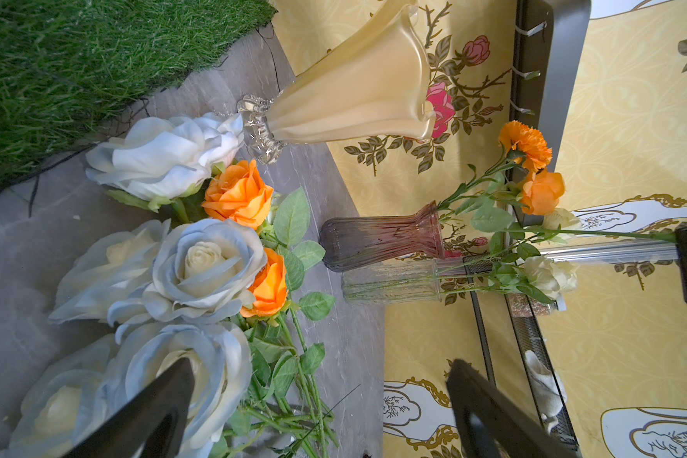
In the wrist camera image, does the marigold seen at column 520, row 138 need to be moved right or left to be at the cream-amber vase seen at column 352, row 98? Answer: left
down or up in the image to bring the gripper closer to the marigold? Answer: up
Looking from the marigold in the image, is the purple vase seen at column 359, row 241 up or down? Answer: down
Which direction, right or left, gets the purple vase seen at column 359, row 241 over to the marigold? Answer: right
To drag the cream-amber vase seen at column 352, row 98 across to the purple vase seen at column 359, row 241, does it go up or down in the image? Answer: down
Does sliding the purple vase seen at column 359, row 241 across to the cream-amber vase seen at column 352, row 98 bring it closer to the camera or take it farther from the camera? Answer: closer
